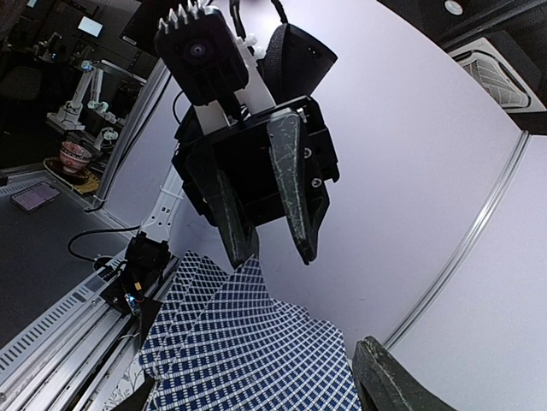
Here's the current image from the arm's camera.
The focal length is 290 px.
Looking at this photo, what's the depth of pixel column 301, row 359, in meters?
0.090 m
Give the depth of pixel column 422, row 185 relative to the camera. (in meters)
0.755 m
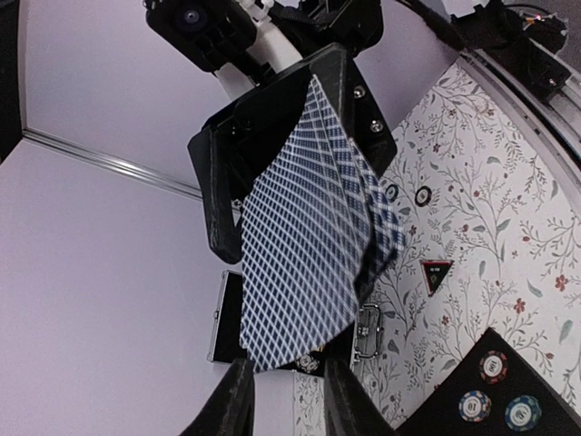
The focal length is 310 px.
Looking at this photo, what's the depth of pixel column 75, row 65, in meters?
0.568 m
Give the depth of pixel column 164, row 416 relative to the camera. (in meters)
0.523 m
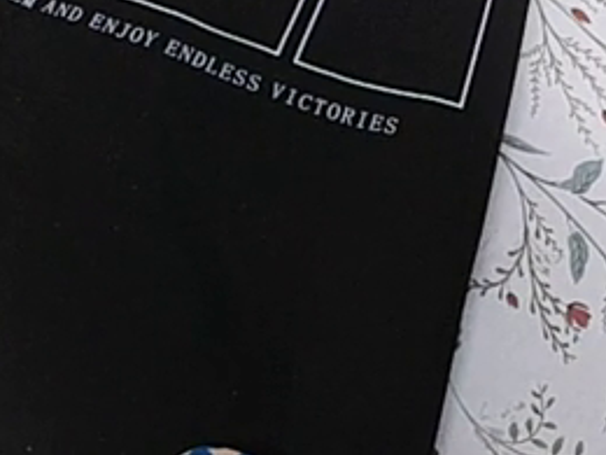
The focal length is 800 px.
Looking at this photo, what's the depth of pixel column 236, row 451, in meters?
0.251 m
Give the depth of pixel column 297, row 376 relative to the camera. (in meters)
0.264 m
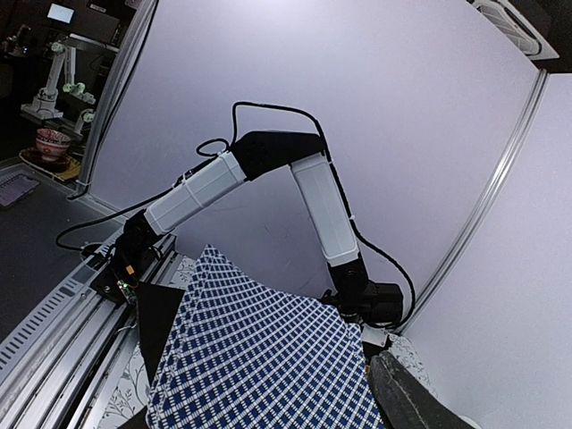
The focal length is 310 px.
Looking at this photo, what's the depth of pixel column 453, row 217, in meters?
0.778 m
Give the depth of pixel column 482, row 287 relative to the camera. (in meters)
0.662 m
